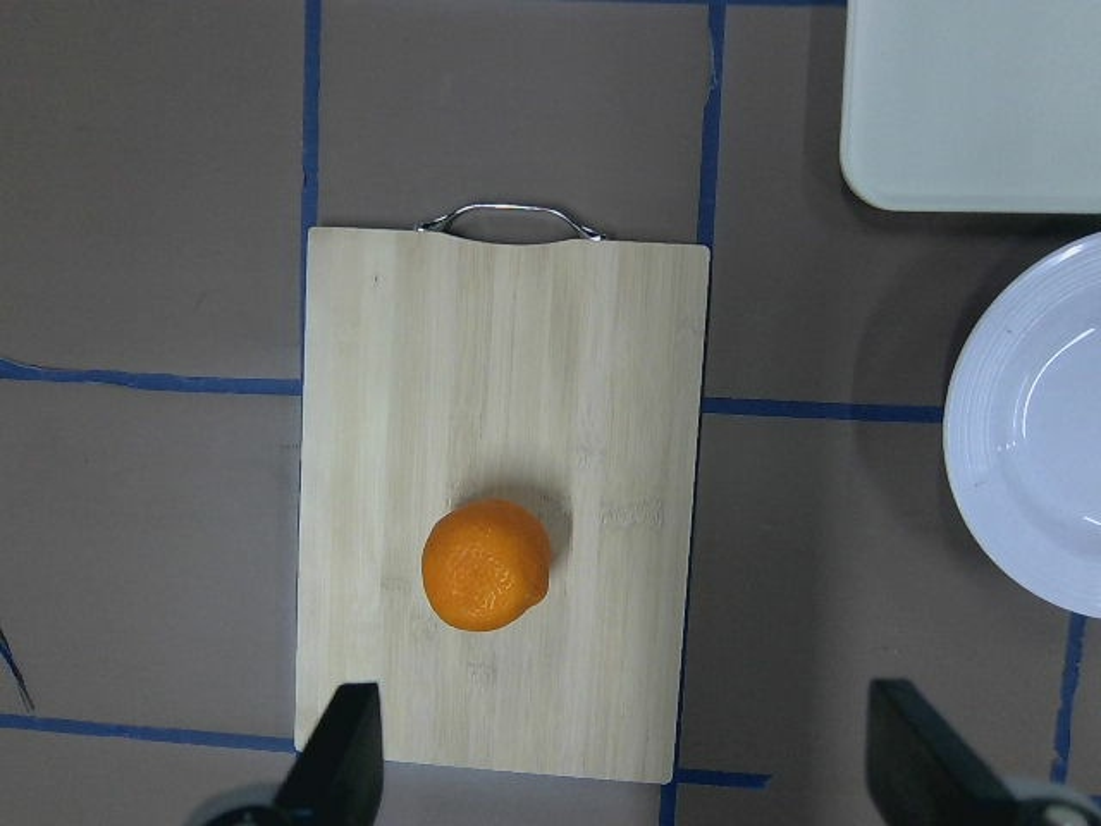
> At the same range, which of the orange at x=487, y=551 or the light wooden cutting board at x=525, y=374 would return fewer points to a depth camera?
The orange
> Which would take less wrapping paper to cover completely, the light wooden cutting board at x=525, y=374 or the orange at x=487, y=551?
The orange
